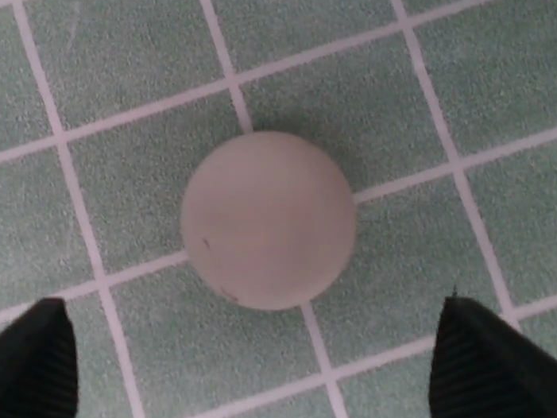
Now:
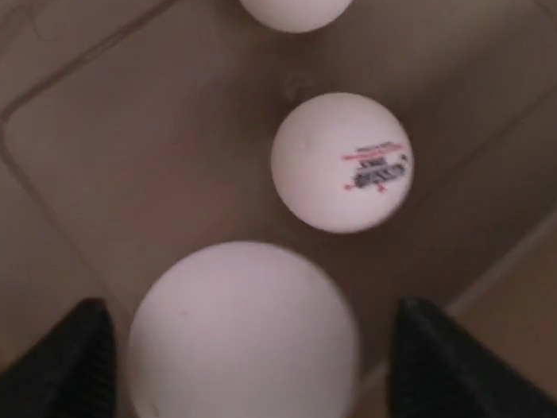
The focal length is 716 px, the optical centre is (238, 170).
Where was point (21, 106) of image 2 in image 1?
out of view
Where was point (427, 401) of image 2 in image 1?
on the gripper
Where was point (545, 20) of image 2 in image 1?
out of view
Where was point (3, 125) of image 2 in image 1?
out of view
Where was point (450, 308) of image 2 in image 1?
on the gripper
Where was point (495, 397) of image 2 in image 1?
on the gripper
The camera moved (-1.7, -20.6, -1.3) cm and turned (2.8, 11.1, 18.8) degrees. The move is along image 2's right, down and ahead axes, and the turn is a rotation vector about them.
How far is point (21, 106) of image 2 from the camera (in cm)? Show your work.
Match in image 1: out of view, so can't triangulate
Depth ≈ 23.3 cm
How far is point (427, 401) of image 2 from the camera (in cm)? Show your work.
Match in image 1: it moves with the camera, so can't triangulate
Depth ≈ 9.7 cm
